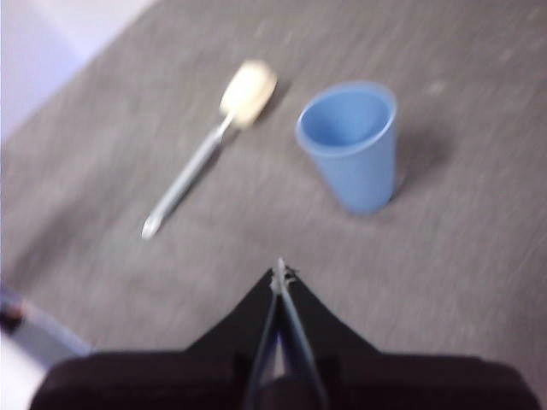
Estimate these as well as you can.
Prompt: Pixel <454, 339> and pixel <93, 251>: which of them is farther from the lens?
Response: Pixel <93, 251>

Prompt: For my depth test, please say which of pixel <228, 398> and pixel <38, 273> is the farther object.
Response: Pixel <38, 273>

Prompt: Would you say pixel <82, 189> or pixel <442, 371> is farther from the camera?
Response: Pixel <82, 189>

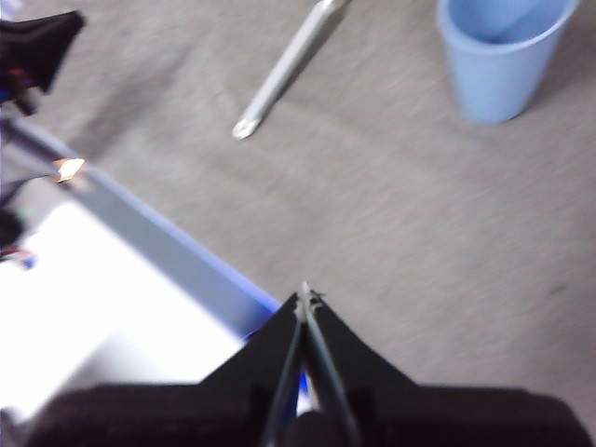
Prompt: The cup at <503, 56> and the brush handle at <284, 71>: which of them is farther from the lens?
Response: The brush handle

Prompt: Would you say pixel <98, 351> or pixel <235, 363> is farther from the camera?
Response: Pixel <98, 351>

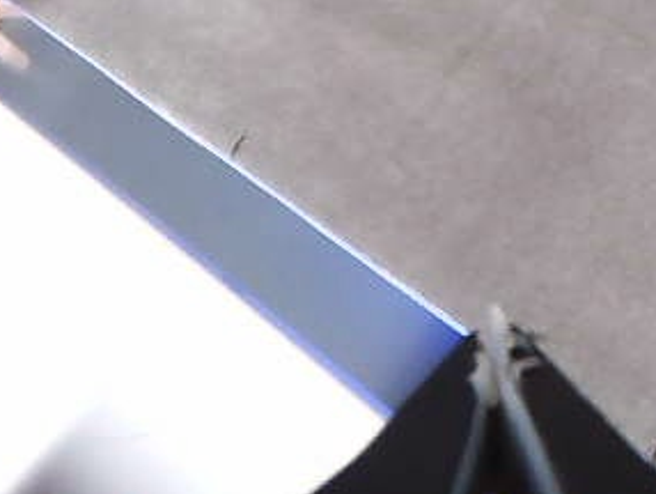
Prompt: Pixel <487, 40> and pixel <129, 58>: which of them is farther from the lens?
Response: Pixel <129, 58>

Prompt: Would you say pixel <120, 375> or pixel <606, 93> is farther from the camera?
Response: Pixel <120, 375>

